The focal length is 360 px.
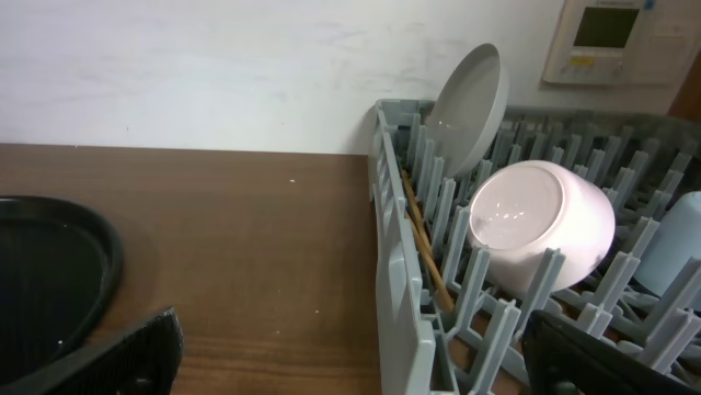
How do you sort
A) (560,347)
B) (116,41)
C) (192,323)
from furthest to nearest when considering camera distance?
(116,41) > (192,323) > (560,347)

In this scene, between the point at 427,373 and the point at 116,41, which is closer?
the point at 427,373

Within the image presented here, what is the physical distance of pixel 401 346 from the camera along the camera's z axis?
0.208 meters

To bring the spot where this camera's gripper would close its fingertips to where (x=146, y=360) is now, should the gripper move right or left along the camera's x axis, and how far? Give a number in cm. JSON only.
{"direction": "left", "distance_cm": 4.5}

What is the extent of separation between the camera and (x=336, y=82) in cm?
56.0

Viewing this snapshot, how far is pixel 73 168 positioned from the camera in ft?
1.745

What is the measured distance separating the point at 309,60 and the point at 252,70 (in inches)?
3.55

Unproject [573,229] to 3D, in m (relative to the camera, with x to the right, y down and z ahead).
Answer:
(0.164, 0.024, 0.255)

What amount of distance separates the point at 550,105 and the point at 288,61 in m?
0.432

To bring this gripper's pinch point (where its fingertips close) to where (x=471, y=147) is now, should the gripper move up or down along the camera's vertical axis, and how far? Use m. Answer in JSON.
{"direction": "up", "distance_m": 0.087}

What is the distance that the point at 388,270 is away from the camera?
26.8 cm

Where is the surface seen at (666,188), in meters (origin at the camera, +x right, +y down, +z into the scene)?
(0.403, -0.010, 0.444)

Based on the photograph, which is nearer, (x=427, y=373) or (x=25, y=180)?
(x=427, y=373)

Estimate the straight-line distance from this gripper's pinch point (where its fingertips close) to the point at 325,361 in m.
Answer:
0.202

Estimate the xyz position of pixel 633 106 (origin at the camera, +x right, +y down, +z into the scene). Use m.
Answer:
(0.480, -0.150, 0.590)

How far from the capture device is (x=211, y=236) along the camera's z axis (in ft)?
1.326

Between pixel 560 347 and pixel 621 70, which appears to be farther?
pixel 621 70

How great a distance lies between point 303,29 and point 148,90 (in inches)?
10.54

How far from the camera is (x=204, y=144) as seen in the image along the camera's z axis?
2.001ft

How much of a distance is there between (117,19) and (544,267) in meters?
0.620

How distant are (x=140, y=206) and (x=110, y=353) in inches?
17.25

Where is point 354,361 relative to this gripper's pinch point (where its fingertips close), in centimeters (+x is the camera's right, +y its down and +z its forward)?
(0.6, 9.3, 18.0)

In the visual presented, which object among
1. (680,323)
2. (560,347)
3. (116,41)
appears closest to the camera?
(560,347)

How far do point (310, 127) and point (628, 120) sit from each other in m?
0.519

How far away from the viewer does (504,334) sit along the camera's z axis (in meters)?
0.210

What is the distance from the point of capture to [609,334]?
0.960ft

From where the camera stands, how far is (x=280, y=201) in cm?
47.9
